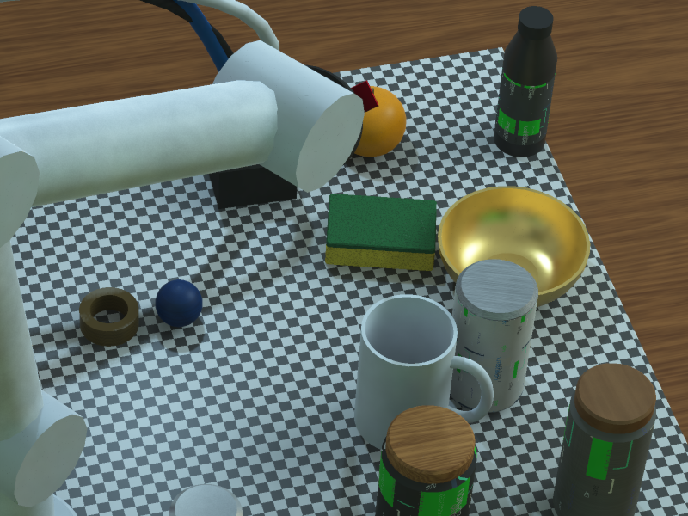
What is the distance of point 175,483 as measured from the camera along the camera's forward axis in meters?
1.975

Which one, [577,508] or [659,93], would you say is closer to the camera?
[577,508]

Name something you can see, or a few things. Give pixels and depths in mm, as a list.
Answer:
- jar [426,464]: 1855 mm

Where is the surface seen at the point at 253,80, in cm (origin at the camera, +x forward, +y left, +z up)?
(171.4, 6.3, 12.3)

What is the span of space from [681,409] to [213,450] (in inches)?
55.57

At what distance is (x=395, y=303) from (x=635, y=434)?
0.232 meters

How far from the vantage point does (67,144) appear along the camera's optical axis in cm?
159.2

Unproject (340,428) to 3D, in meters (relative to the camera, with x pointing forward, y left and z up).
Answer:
(2.022, 0.002, -0.139)

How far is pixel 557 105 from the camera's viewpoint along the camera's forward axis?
3.692 m

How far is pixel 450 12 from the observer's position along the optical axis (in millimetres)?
3824

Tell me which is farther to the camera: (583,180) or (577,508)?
(583,180)

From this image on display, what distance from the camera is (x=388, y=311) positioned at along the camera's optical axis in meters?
1.985

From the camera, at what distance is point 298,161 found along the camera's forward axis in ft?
5.571

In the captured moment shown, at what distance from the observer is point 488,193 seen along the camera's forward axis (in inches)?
84.81

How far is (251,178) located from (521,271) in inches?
11.71

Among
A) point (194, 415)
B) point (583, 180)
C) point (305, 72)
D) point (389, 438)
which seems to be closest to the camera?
point (305, 72)

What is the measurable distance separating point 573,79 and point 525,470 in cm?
179.8

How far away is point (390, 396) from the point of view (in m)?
1.958
